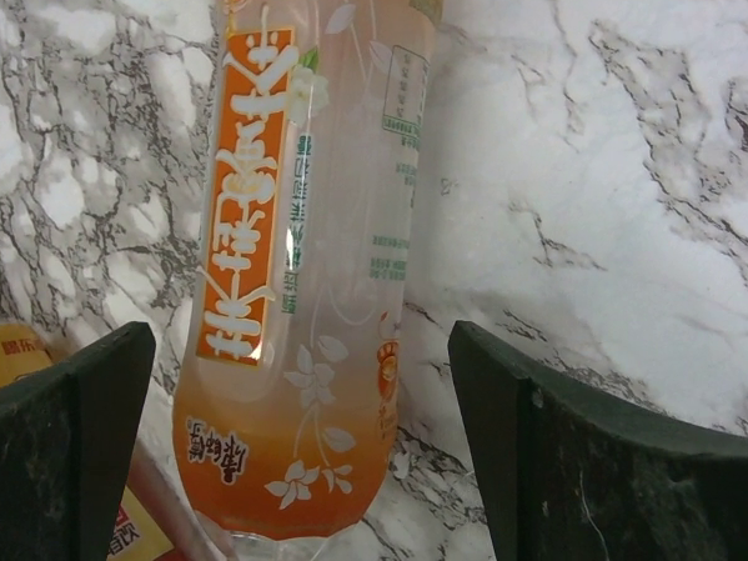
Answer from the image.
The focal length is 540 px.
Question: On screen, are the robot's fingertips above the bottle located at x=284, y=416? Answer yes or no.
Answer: Yes

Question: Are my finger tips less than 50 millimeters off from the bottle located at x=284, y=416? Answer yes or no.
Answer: Yes

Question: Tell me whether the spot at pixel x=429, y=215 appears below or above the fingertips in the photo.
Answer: Above

